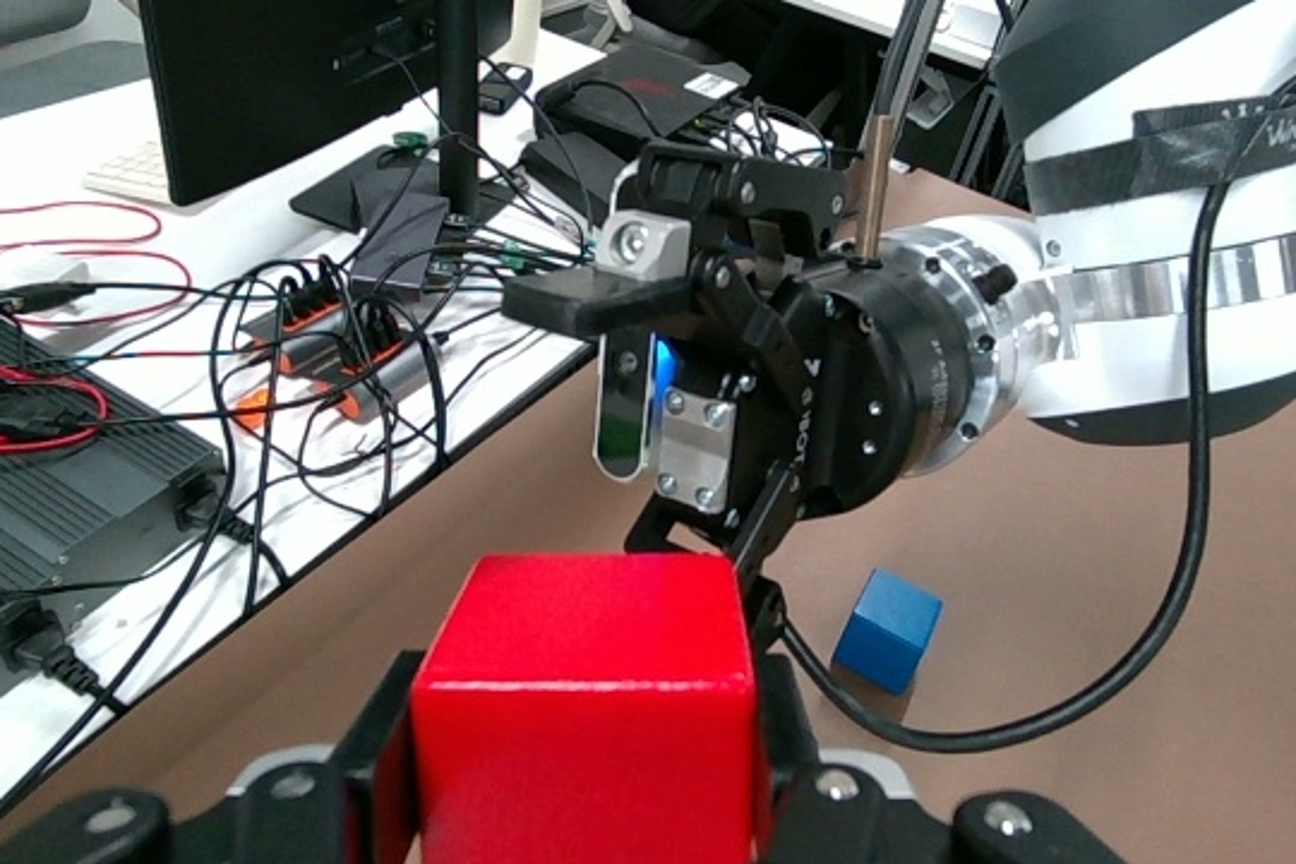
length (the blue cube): 0.07 metres
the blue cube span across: 0.05 metres
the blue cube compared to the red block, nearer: the red block
